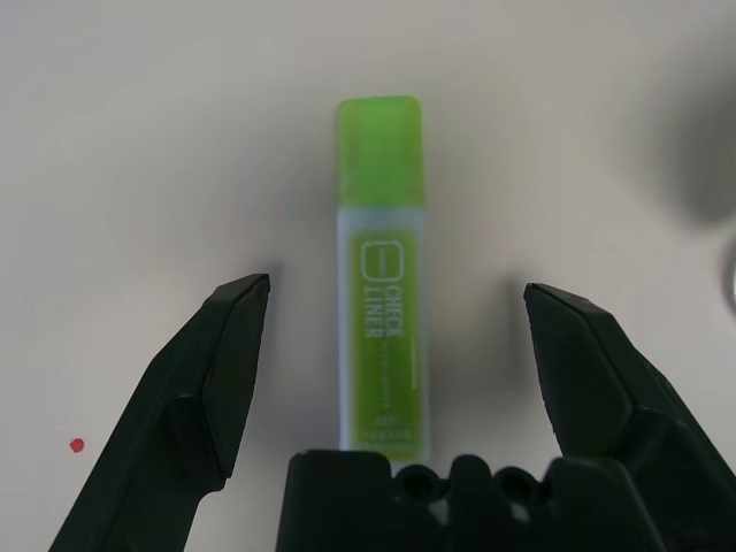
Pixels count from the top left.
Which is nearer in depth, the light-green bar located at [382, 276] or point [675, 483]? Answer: point [675, 483]
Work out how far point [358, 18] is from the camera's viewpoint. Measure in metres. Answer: 0.141 metres
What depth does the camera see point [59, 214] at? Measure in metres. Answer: 0.139 metres
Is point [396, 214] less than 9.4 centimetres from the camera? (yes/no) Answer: no
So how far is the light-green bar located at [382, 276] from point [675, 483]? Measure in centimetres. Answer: 7.6 centimetres
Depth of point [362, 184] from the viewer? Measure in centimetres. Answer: 12.6 centimetres
